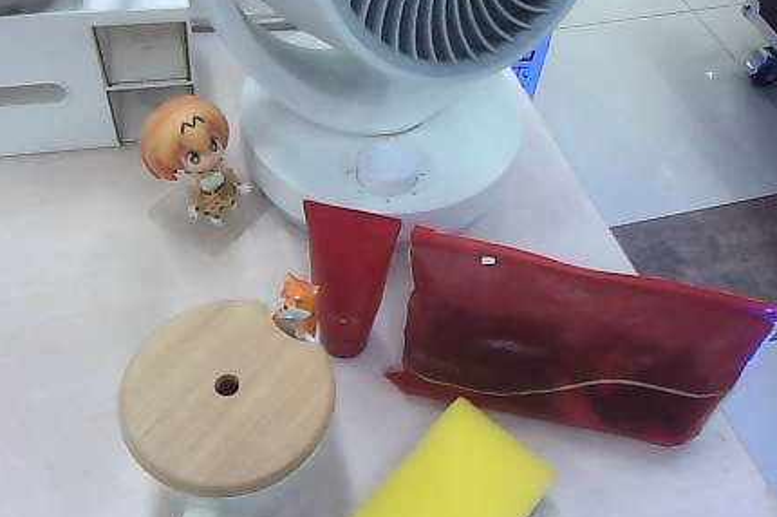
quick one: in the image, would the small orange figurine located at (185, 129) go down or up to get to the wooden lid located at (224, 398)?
Down
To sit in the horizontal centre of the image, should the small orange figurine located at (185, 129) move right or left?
Right
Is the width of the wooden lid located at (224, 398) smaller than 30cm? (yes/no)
Yes
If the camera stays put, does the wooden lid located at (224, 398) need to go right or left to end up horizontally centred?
Right
